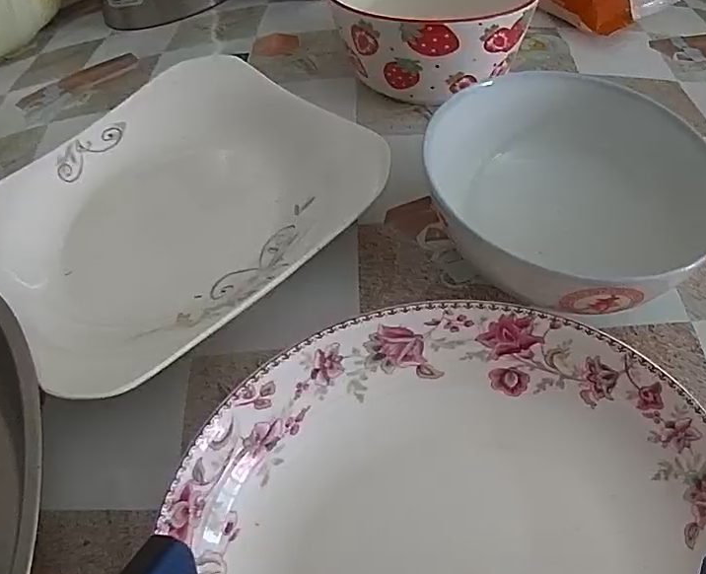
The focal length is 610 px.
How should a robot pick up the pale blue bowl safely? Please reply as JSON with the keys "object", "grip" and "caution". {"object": "pale blue bowl", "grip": "pinch the rim gently with one finger inside and one outside", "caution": "lift slowly and avoid knocking the nearby dishes"}
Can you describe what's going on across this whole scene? Several empty dishes are set out on a surface with a checkered pattern. There is a white plate with pink flowers in front, a white four-sided dish with grey scrollwork, a pale blue bowl and a bowl decorated with strawberries. Parts of other items, including something orange and some grey metallic-looking objects, show at the edges.
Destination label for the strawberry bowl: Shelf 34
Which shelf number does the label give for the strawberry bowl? The label says the strawberry bowl goes on shelf 34.
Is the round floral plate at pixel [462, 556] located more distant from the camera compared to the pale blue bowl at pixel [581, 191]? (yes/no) no
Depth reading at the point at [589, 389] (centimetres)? 18.4
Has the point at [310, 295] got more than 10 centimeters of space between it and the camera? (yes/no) yes
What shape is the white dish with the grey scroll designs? Four-sided with rounded corners
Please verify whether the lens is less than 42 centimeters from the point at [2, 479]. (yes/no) yes
